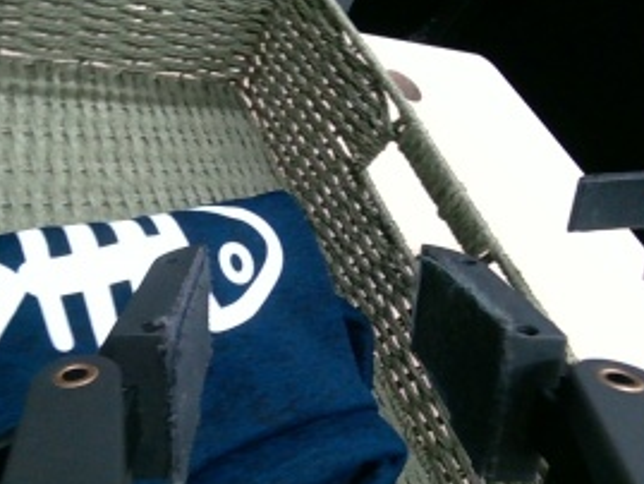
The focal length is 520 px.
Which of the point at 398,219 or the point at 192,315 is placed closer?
the point at 192,315

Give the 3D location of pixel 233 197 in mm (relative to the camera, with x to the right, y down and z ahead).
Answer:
(-60, -29, 344)

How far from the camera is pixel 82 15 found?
31.4 cm

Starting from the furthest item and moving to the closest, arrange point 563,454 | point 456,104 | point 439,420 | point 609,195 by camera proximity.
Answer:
point 456,104
point 439,420
point 609,195
point 563,454

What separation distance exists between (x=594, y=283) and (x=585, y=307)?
1.90 inches

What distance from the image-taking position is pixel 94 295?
19.9 cm

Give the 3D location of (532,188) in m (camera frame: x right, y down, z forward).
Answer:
(0.229, -0.059, 0.598)

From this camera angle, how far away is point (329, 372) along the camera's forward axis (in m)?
0.24

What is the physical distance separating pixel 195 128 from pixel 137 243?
0.553 ft

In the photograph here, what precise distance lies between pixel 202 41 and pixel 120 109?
3.08 inches

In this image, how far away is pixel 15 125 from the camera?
28.7 centimetres

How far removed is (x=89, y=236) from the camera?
209mm

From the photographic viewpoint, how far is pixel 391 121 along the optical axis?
0.29 meters

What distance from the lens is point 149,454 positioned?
2.96 inches

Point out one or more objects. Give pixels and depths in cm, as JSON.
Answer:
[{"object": "cloth", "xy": [276, 386], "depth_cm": 21.8}]

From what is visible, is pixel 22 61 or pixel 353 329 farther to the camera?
pixel 22 61

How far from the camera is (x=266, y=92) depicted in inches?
15.08

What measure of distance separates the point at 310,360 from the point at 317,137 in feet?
0.53
